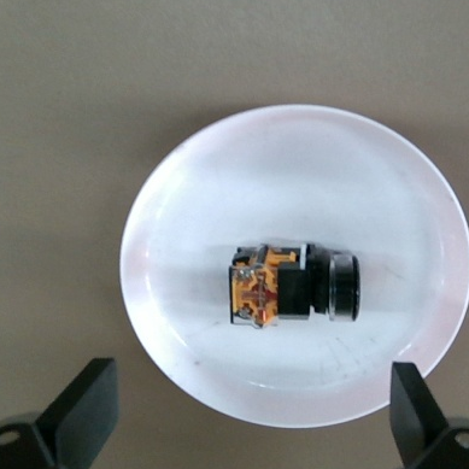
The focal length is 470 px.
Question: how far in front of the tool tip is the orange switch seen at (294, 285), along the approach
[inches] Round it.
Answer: Roughly 3 in.

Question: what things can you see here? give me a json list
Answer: ["white plate", "black and orange switch-like part", "two black gripper fingers", "brownish-grey surface"]

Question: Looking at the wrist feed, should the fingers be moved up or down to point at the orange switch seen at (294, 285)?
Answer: Up.

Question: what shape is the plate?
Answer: the plate is round.

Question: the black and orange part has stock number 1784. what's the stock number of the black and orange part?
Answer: its stock number is 1784.

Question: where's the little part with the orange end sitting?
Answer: it's sitting on the white plate.

